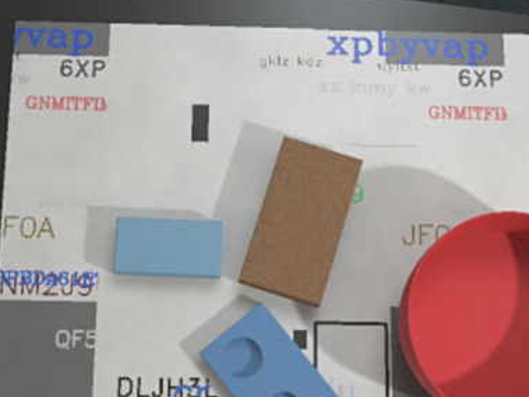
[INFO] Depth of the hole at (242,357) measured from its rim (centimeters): 0.5
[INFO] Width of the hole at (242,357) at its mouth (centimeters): 2.5
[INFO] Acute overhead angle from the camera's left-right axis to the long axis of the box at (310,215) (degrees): 73
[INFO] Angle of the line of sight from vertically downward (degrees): 14
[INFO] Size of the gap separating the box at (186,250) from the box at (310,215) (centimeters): 1.1
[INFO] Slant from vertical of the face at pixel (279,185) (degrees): 90
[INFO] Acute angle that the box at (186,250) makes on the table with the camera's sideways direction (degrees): 2
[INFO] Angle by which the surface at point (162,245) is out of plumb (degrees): 90
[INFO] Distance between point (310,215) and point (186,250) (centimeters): 8.2
